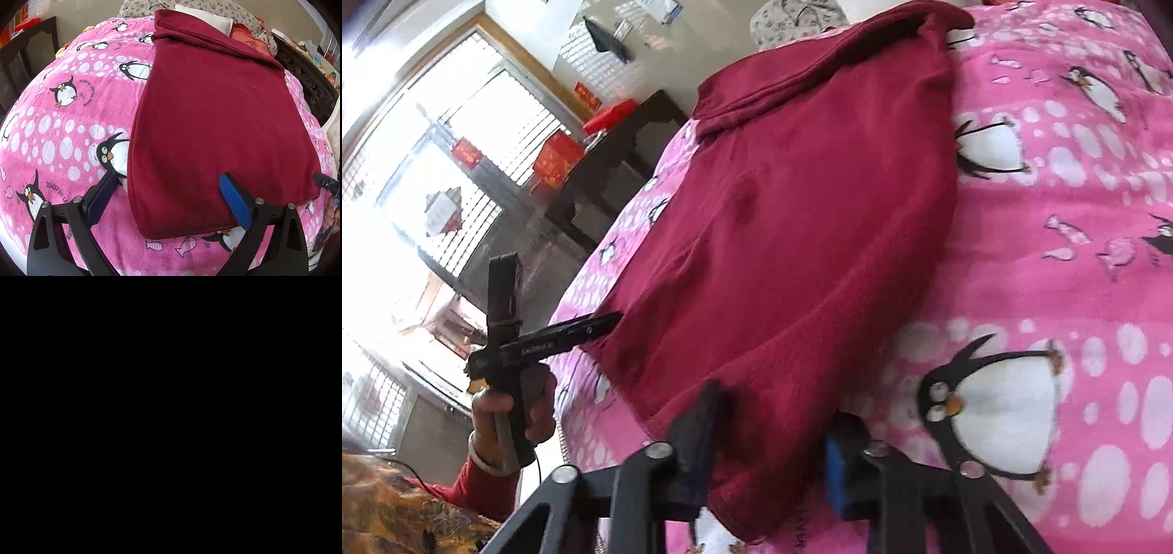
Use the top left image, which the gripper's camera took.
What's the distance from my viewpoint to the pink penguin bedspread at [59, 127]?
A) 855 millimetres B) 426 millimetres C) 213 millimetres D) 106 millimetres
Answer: D
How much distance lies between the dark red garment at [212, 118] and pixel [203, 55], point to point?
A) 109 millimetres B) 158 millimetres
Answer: B
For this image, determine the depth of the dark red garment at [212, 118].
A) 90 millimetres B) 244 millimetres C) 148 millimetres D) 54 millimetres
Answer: C
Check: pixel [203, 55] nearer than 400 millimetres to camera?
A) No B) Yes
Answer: B
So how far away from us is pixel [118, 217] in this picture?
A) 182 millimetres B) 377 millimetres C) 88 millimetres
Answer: C
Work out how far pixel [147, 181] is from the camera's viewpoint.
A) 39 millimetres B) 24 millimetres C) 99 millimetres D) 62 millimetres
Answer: C
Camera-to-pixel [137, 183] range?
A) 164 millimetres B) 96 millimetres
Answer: B
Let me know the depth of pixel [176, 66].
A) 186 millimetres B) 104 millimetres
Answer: A
